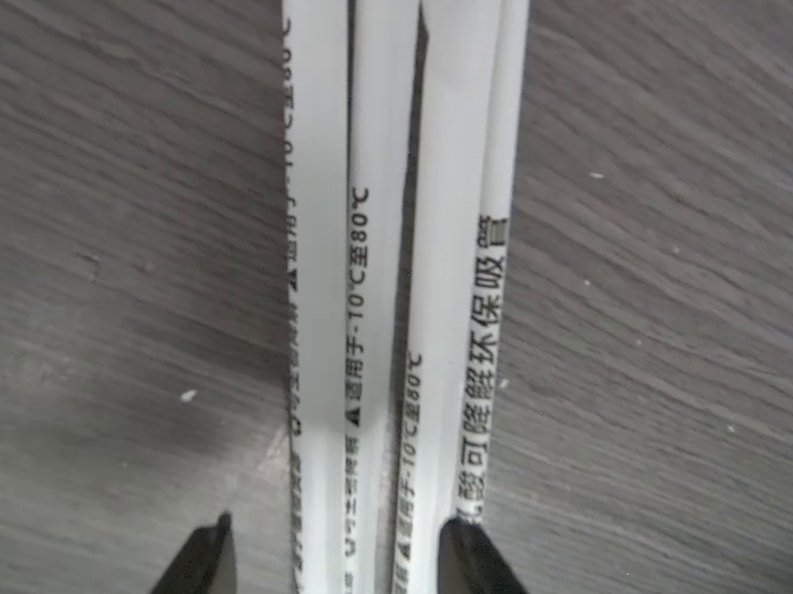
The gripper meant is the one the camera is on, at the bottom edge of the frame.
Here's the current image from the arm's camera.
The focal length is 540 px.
1. What would it take, sideways and vertically, for the arm to point at the straws at 384,121?
11 mm right / 63 mm up
2. In gripper-forward terms, how far away is the straws at 384,121 from the tips?
~37 mm
